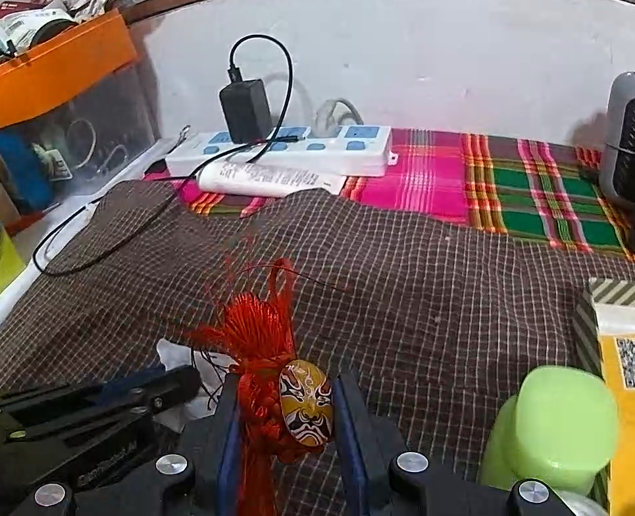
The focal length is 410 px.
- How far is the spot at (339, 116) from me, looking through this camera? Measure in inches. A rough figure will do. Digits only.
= 18
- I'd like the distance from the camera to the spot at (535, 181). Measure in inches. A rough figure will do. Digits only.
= 14
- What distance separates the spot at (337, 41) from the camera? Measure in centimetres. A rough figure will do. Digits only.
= 44
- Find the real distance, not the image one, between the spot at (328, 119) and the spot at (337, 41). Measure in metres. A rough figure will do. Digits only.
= 0.11
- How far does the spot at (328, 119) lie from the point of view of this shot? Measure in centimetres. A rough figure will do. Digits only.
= 43
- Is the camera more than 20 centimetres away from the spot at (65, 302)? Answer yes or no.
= yes
